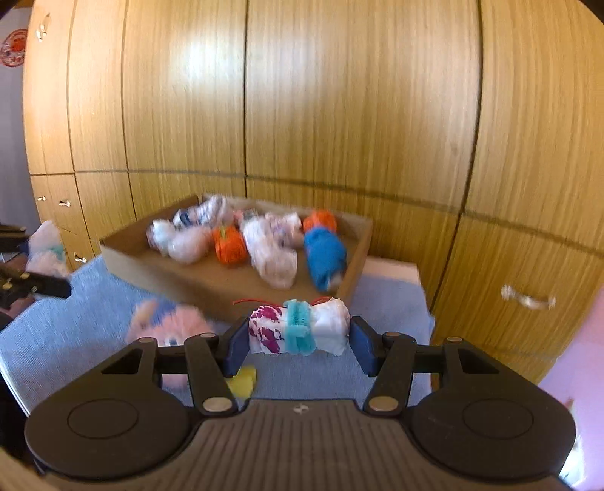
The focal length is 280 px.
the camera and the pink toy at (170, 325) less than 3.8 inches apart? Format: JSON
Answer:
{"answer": false}
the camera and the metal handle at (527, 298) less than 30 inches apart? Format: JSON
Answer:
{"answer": true}
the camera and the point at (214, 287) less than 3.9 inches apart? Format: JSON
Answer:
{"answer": false}
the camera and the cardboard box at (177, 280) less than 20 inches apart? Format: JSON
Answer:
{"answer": true}
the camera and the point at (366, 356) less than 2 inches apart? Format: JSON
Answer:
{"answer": false}
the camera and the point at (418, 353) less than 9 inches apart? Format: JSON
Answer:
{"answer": true}
